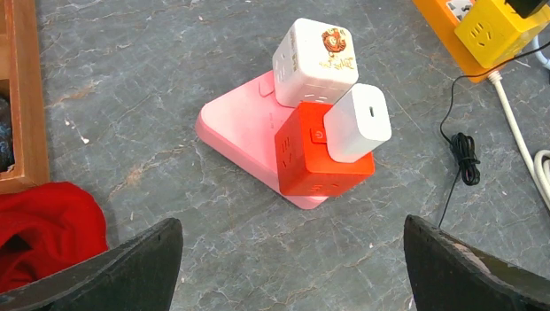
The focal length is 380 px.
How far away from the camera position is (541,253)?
37.7cm

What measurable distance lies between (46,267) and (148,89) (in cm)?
18.6

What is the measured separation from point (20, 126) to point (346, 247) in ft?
0.954

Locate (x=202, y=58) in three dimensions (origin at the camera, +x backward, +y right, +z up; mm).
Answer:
(-411, -75, 101)

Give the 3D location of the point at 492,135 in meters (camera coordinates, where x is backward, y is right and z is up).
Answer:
(-0.425, 0.250, 0.024)

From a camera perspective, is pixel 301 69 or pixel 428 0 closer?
pixel 301 69

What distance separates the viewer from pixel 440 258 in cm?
10.6

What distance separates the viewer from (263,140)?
33.8 cm

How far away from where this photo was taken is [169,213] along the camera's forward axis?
34.6cm

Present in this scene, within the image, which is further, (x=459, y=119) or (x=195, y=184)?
(x=459, y=119)

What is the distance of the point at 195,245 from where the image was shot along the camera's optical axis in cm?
33.7

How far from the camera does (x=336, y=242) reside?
1.164 feet

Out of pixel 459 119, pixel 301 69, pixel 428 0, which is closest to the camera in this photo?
pixel 301 69

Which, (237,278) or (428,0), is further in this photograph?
(428,0)

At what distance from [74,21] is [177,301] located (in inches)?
11.78

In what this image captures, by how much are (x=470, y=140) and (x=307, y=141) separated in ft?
0.734

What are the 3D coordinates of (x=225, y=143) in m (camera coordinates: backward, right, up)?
(-0.333, -0.042, 0.010)

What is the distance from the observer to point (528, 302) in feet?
0.218

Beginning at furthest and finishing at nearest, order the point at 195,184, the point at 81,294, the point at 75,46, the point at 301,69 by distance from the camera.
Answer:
the point at 75,46, the point at 195,184, the point at 301,69, the point at 81,294

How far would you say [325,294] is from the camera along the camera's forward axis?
0.335 metres

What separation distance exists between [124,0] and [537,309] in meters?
0.459

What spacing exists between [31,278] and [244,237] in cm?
16.2

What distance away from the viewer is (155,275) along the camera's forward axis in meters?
0.119
